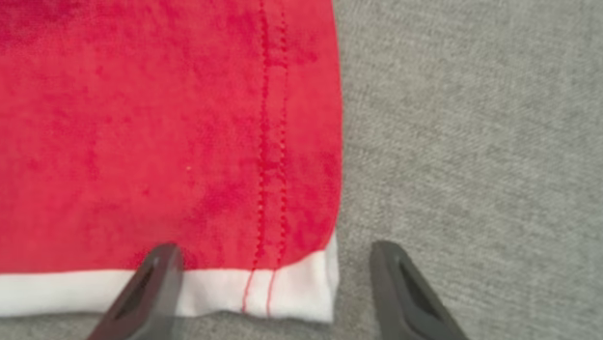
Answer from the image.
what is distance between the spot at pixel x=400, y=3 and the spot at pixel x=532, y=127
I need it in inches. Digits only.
1.8
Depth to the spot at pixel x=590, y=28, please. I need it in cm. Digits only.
13.2
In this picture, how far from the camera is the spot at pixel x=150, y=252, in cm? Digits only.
9.1
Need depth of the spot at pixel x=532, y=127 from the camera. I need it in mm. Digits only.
116
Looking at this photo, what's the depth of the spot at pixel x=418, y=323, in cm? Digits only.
7.9
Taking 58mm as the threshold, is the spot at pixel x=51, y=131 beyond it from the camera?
Yes
